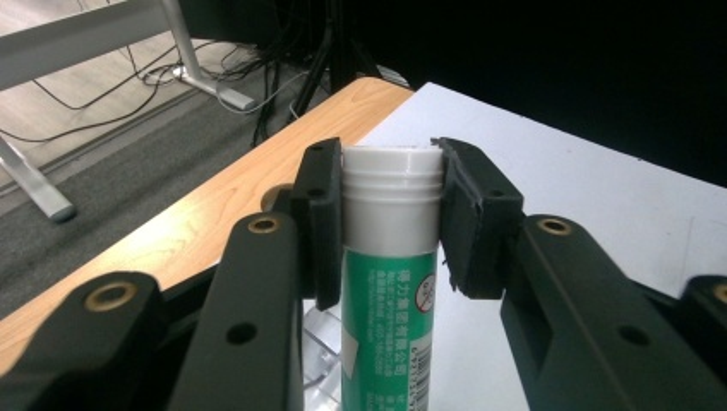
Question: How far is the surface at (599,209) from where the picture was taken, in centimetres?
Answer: 33.3

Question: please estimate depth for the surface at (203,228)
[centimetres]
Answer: 33.5

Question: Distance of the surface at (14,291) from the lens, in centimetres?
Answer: 95.7

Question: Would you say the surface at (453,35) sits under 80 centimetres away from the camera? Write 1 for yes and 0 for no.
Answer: 0

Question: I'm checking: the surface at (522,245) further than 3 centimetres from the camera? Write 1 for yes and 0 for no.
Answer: 1

